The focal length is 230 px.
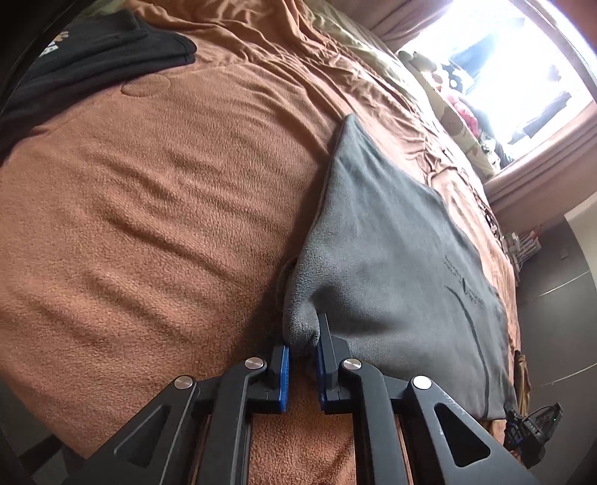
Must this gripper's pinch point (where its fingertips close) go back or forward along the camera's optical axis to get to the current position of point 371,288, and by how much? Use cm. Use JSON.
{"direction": "forward", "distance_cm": 3.1}

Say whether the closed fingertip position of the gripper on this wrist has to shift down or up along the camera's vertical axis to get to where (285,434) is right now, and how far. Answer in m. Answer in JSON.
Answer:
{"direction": "down", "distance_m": 0.063}

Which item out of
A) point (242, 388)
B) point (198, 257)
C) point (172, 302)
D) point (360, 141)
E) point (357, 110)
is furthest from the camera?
point (357, 110)

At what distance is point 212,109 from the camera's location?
6.74 inches

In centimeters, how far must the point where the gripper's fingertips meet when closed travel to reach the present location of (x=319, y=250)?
4.3

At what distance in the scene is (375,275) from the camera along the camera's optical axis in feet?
0.563

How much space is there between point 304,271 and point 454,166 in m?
0.782

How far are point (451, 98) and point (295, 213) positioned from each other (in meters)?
1.819

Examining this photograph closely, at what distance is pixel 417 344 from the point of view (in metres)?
0.165

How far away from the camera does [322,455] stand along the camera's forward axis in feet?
0.334

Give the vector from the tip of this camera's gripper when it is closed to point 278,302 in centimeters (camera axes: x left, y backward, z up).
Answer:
(1.3, -0.3, 0.9)

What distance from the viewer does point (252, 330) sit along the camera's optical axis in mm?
121

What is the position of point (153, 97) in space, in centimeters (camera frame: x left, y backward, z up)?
(13.6, -14.1, 15.0)

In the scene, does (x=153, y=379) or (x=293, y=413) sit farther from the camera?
(x=293, y=413)

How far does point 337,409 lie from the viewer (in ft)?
0.215

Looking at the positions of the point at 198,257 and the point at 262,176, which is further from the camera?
the point at 262,176

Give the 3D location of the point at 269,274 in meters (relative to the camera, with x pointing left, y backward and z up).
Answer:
(0.019, -0.141, -0.010)

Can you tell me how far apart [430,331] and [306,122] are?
25.6cm

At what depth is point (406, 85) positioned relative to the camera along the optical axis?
694mm

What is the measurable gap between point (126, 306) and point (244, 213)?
0.094 m

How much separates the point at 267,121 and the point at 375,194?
0.135m

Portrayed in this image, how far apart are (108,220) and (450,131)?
1808 mm

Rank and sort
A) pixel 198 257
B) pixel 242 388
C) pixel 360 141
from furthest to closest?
pixel 360 141 → pixel 198 257 → pixel 242 388

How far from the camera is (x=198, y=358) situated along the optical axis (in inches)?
3.89

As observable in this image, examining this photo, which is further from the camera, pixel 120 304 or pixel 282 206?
pixel 282 206

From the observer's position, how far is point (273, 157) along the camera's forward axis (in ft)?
0.606

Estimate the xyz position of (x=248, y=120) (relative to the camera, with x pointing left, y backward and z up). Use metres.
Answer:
(0.049, -0.188, 0.132)
